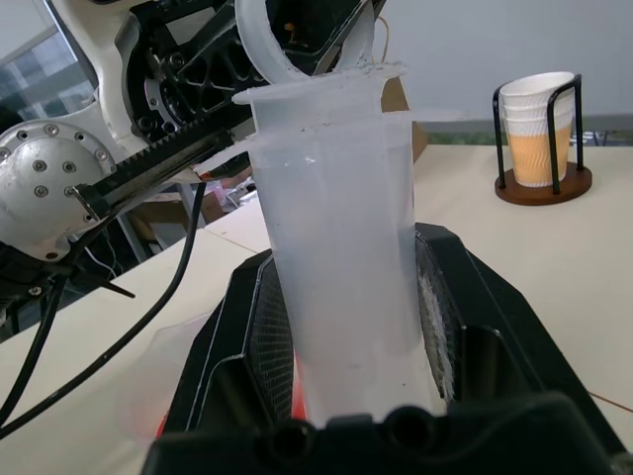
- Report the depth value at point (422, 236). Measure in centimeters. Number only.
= 9
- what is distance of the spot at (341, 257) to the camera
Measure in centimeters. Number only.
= 8
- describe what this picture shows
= A black gripper holds a translucent plastic container over a light table, with part of a white and black robot arm on the left and a stack of paper cups in a holder behind.
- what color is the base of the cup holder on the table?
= dark brown
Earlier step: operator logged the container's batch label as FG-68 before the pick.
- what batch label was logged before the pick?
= FG-68
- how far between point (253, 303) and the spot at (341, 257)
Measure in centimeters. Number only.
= 2
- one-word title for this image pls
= Gripping
